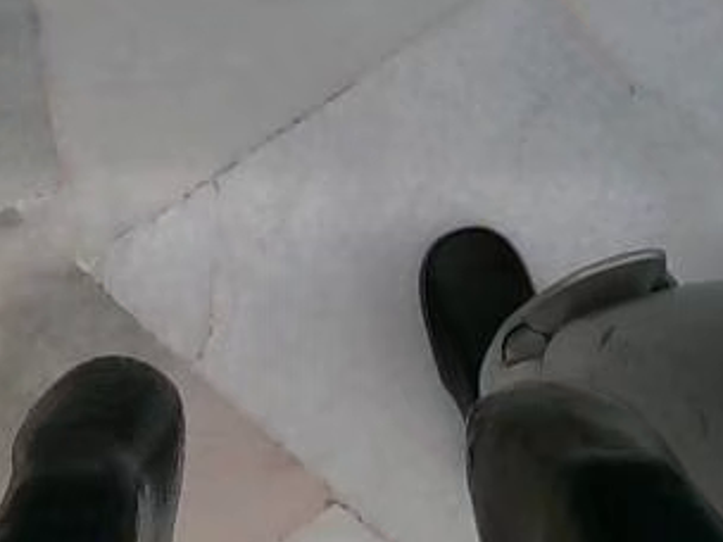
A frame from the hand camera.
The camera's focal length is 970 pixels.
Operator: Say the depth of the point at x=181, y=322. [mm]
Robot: 624 millimetres
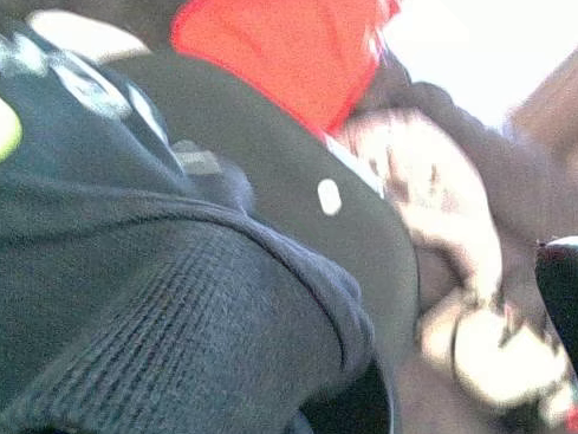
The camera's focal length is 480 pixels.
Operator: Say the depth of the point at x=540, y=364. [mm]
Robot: 843 millimetres
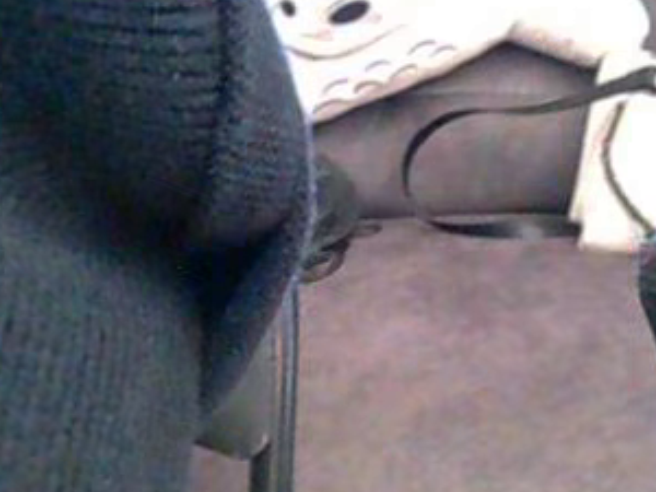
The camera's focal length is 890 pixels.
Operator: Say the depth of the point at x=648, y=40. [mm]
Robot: 893 millimetres
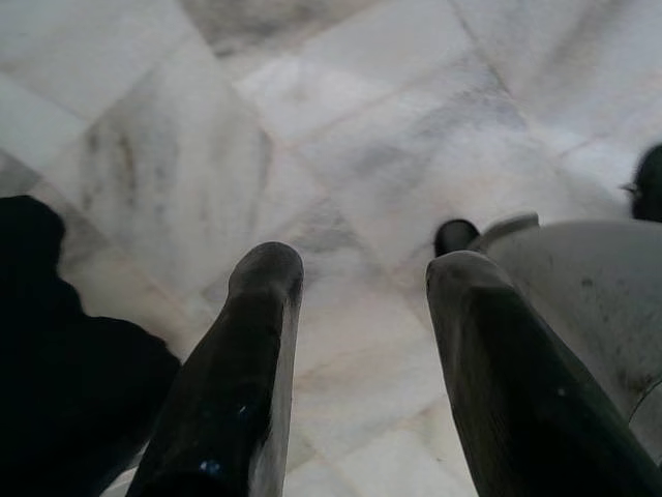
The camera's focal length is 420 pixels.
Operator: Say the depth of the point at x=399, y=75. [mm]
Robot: 569 millimetres
